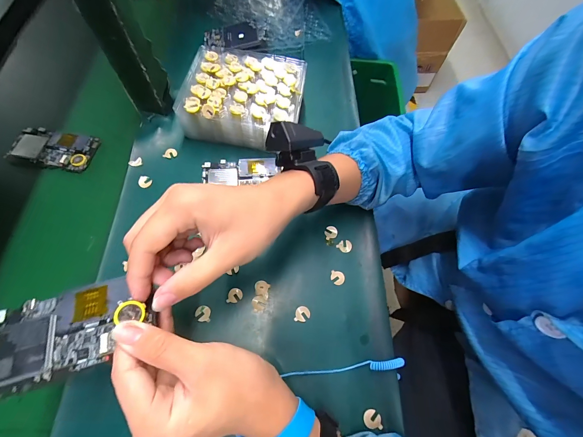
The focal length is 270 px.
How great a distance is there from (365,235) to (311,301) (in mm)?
117

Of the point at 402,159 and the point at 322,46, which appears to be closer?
the point at 402,159

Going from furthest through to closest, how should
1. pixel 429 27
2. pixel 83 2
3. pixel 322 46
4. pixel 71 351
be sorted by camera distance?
pixel 429 27 > pixel 322 46 > pixel 83 2 > pixel 71 351

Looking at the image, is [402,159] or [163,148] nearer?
[402,159]

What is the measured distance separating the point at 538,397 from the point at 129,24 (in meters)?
0.576

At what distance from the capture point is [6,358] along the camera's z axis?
7.94 inches

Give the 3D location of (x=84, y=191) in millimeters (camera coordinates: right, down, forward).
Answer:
(-324, -43, 426)

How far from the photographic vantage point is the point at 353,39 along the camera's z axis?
2.281 ft

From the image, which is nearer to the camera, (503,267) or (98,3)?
(503,267)

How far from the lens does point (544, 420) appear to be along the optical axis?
223mm

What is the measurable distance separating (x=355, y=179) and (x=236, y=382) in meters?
0.235

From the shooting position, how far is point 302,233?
0.379 metres

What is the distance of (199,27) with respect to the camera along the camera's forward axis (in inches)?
22.83

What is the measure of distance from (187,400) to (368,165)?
275 millimetres

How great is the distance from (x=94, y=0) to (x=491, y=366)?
1.866 feet

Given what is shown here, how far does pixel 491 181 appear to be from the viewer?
0.314 metres

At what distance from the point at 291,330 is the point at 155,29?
688mm

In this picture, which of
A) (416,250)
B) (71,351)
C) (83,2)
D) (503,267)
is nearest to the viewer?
(71,351)

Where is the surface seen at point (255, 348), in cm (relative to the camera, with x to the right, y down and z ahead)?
(-4.1, 14.9, 31.1)

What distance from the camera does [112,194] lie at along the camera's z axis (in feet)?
1.436

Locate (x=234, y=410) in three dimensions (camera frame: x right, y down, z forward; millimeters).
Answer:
(-41, 138, 195)

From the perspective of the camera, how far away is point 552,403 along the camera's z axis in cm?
23.3

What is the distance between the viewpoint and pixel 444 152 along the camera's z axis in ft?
1.016
